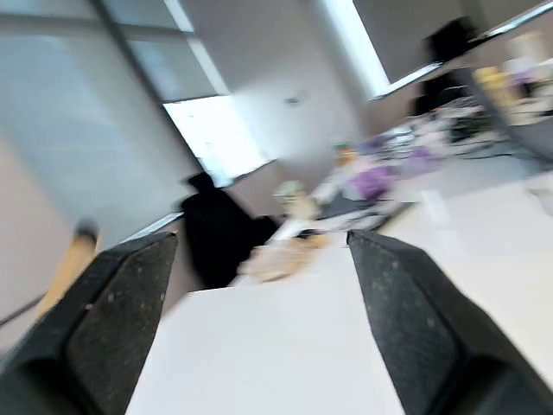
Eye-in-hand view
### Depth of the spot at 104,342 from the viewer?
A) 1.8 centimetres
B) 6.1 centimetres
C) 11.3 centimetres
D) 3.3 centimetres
B)

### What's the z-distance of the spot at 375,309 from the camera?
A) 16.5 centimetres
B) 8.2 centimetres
B)

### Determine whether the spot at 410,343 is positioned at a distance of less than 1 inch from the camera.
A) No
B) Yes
A)

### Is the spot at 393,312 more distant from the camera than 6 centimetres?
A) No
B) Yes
B)

